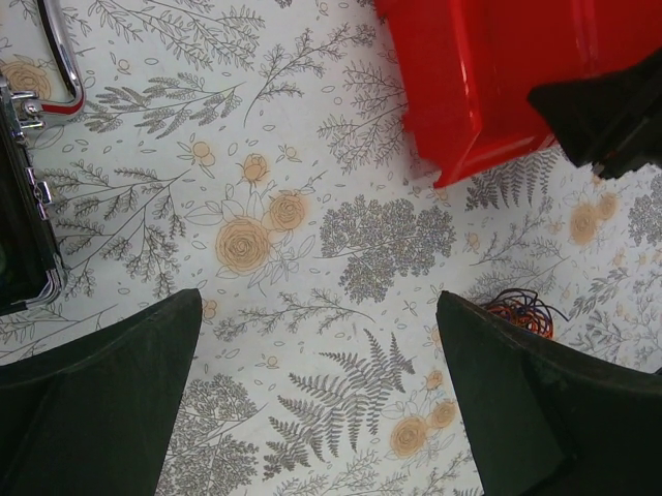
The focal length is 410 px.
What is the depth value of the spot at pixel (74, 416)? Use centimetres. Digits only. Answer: 7.5
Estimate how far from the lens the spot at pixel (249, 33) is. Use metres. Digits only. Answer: 0.277
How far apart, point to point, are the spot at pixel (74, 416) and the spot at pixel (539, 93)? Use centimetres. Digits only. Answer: 36.2
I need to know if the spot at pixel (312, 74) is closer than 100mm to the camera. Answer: No.
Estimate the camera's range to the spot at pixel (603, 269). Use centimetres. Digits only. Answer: 45.5
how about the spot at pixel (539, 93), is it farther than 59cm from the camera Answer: No.
